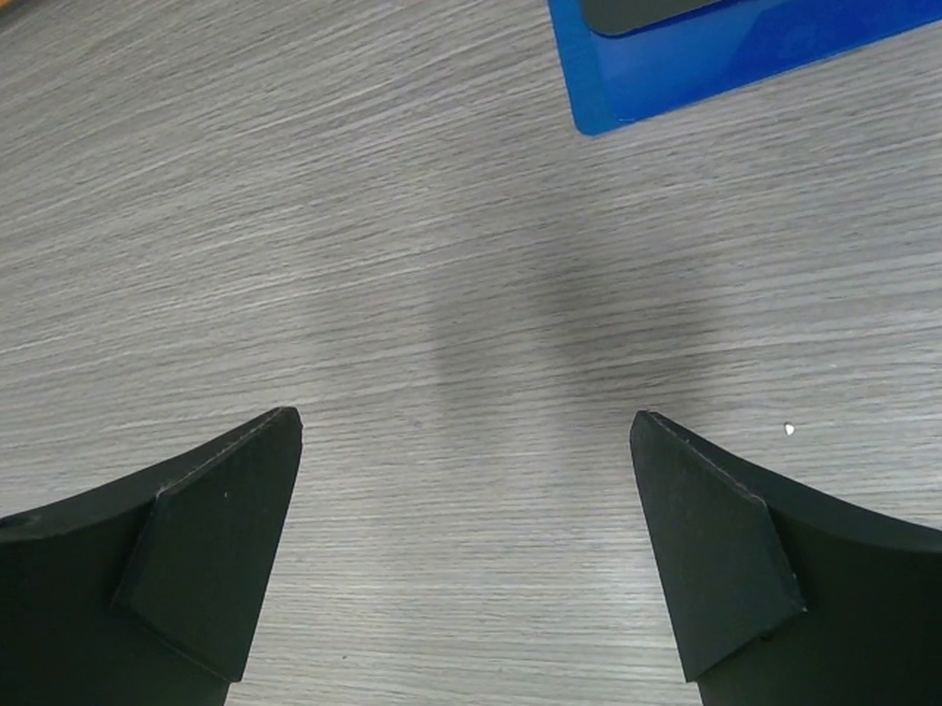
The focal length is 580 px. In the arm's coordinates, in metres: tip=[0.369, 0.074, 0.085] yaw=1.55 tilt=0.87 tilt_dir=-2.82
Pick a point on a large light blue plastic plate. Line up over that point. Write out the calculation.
Large light blue plastic plate: pixel (633, 77)
Spot straight below the gripper: (533, 389)
Offset right in the image ≈ 0.034 m
Offset up in the image ≈ 0.107 m
Image right, in the arm's axes = (cos(yaw), sin(yaw)) = (cos(1.55), sin(1.55)) = (0.021, 1.000)
Image up, in the arm's axes = (-sin(yaw), cos(yaw)) = (-1.000, 0.021)
Move = offset right × image right + offset up × image up = 0.034 × (0.021, 1.000) + 0.107 × (-1.000, 0.021) = (-0.106, 0.036) m
Target = tip + move = (0.369, 0.074) + (-0.106, 0.036) = (0.263, 0.110) m
Distance to move = √((-0.106)² + 0.036²) = 0.112 m
Lined up to begin with (within 0.02 m)? 0.112 ≥ 0.02, so no
